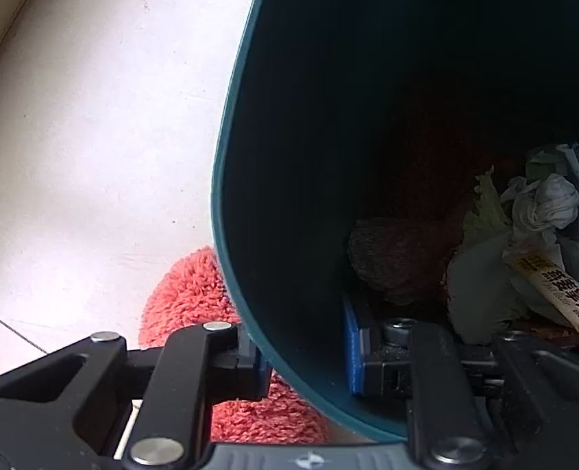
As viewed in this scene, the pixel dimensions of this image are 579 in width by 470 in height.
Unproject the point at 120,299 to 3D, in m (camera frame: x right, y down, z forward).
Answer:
(-0.136, 0.054, 0.402)

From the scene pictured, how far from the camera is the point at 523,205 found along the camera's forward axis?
0.319 m

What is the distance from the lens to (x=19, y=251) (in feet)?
1.391

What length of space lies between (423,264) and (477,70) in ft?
0.448

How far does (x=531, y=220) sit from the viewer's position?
31.6cm

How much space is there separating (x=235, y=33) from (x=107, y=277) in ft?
0.778

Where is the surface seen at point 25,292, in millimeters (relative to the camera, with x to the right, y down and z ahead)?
(-233, 56, 416)

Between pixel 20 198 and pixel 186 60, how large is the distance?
0.657 feet

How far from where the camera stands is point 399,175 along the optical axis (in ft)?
1.117

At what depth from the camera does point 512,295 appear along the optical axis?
32.4cm

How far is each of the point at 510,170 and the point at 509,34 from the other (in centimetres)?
10.2

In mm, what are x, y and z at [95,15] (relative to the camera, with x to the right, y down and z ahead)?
(-198, -216, 461)

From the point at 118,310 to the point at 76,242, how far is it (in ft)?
0.234

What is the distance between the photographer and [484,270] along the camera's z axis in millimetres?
327

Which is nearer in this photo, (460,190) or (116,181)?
(460,190)

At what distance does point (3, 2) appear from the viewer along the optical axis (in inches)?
18.04

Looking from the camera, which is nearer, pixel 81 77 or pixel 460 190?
pixel 460 190

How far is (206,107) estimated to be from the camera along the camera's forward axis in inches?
16.59

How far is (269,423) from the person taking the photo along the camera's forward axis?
283 mm

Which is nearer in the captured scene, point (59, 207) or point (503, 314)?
point (503, 314)

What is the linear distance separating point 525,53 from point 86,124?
1.203 feet
